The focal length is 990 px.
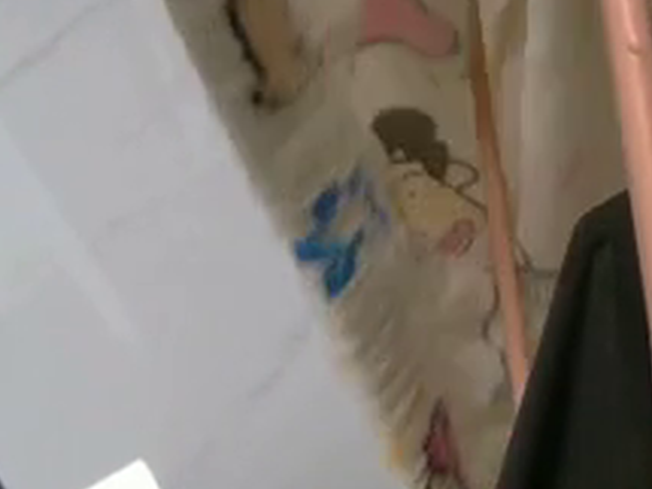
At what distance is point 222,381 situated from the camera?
1.388m

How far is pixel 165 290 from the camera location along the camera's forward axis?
1.526m

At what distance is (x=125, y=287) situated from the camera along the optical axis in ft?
5.070

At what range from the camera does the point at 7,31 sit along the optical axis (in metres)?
2.063

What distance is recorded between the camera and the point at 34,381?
4.788 feet

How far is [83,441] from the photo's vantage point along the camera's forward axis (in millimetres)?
1372

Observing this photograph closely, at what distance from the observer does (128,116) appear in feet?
5.960

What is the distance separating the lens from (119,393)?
1.414 m
